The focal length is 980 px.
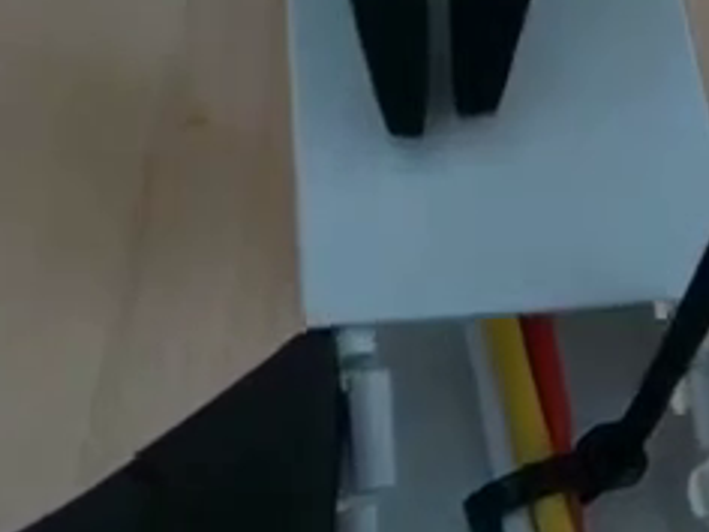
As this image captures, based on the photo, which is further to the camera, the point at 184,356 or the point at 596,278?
the point at 184,356

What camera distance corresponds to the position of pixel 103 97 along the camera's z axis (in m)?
0.16

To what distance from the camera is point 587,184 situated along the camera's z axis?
0.11 metres

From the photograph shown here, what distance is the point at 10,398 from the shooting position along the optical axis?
0.15 metres

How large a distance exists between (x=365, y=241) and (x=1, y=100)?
0.278 feet

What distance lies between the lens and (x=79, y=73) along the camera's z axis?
166mm

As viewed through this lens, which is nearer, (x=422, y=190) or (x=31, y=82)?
(x=422, y=190)

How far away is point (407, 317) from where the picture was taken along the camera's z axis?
0.348 ft

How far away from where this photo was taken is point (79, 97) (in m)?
0.16

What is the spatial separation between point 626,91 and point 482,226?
0.96 inches

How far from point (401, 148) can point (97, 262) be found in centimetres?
6.2

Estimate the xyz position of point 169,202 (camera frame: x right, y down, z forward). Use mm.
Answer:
(-29, -10, 157)

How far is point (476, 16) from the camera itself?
0.10 m

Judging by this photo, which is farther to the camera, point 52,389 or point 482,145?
point 52,389

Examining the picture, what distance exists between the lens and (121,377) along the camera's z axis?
0.15 meters

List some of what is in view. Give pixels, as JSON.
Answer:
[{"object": "thin black zip tie", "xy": [584, 479]}]

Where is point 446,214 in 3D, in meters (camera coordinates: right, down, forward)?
(0.010, -0.006, 0.109)
